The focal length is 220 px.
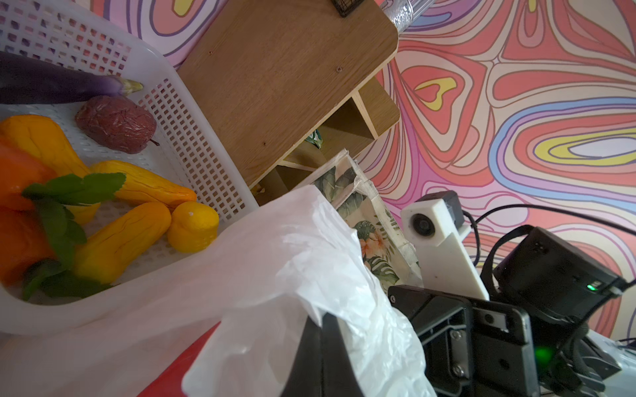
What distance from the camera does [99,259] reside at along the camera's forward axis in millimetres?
202

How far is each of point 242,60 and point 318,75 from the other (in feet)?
0.463

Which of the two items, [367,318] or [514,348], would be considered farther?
[514,348]

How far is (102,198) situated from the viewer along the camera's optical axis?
0.207 meters

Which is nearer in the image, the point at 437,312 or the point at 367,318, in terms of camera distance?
the point at 367,318

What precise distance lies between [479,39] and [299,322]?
823mm

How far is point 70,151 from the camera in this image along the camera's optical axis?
0.235 meters

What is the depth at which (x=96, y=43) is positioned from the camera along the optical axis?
12.25 inches

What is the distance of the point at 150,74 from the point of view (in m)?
0.375

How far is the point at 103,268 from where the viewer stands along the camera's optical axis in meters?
0.203

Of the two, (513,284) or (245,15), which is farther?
(245,15)

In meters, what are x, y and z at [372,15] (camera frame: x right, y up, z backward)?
(0.070, 0.226, -0.297)

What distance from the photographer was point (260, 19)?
14.04 inches

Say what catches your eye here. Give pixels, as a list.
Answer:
- film (275,257)

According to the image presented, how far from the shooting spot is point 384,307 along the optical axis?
103 millimetres

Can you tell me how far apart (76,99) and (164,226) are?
0.200 m

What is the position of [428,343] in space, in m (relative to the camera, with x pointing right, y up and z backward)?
(0.082, -0.104, -0.167)

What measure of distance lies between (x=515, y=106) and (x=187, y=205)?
30.84 inches
